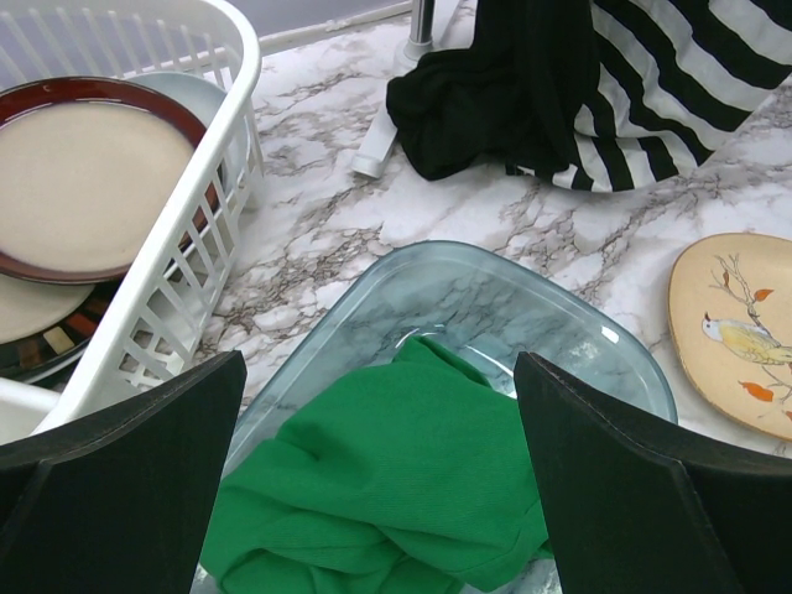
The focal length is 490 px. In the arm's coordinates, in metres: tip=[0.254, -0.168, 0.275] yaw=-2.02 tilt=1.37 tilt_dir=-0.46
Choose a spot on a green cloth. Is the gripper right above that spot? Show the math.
Green cloth: at (394, 488)
Going straight down, the gripper lands at: (377, 456)
Error right in the picture ≈ 0.010 m
Error up in the picture ≈ -0.018 m
Picture right, in the arm's axes = (cos(yaw), sin(yaw)) = (cos(-2.02), sin(-2.02)) = (-0.434, -0.901)
Picture up, in the arm's axes = (-sin(yaw), cos(yaw)) = (0.901, -0.434)
Move = error right × picture right + error up × picture up = 0.010 × (-0.434, -0.901) + (-0.018) × (0.901, -0.434) = (-0.021, -0.001) m
Target = tip + move = (0.254, -0.168) + (-0.021, -0.001) = (0.233, -0.169) m
Distance to move = √((-0.021)² + (-0.001)²) = 0.021 m
Lined up (within 0.02 m)? 0.021 ≥ 0.02, so no
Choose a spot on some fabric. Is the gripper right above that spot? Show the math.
Fabric: at (598, 95)
Going straight down, the gripper lands at: (377, 456)
Error right in the picture ≈ 0.212 m
Error up in the picture ≈ 0.353 m
Picture right, in the arm's axes = (cos(yaw), sin(yaw)) = (cos(-2.02), sin(-2.02)) = (-0.434, -0.901)
Picture up, in the arm's axes = (-sin(yaw), cos(yaw)) = (0.901, -0.434)
Move = error right × picture right + error up × picture up = 0.212 × (-0.434, -0.901) + 0.353 × (0.901, -0.434) = (0.226, -0.344) m
Target = tip + move = (0.254, -0.168) + (0.226, -0.344) = (0.480, -0.512) m
Distance to move = √(0.226² + (-0.344)²) = 0.412 m
Lined up (within 0.02 m)? 0.412 ≥ 0.02, so no
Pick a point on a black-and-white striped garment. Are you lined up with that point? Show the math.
Black-and-white striped garment: at (688, 67)
Going straight down, the gripper lands at: (377, 456)
Error right in the picture ≈ 0.242 m
Error up in the picture ≈ 0.292 m
Picture right, in the arm's axes = (cos(yaw), sin(yaw)) = (cos(-2.02), sin(-2.02)) = (-0.434, -0.901)
Picture up, in the arm's axes = (-sin(yaw), cos(yaw)) = (0.901, -0.434)
Move = error right × picture right + error up × picture up = 0.242 × (-0.434, -0.901) + 0.292 × (0.901, -0.434) = (0.158, -0.345) m
Target = tip + move = (0.254, -0.168) + (0.158, -0.345) = (0.412, -0.513) m
Distance to move = √(0.158² + (-0.345)²) = 0.379 m
Lined up (within 0.02 m)? 0.379 ≥ 0.02, so no
